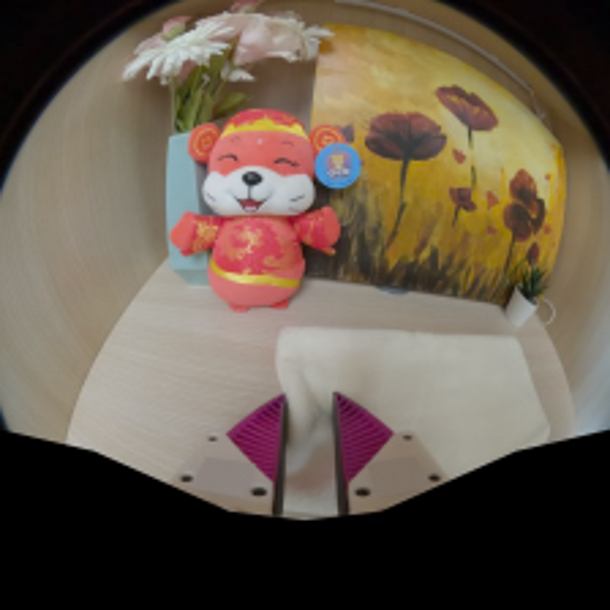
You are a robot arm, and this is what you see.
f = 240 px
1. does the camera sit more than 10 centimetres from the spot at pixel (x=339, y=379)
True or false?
true
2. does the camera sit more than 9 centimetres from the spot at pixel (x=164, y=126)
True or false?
true
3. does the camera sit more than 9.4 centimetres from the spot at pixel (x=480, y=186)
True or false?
true
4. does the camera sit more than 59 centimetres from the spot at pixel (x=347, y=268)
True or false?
false
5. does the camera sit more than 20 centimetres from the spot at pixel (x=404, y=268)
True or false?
true
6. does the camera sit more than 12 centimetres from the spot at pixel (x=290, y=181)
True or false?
true
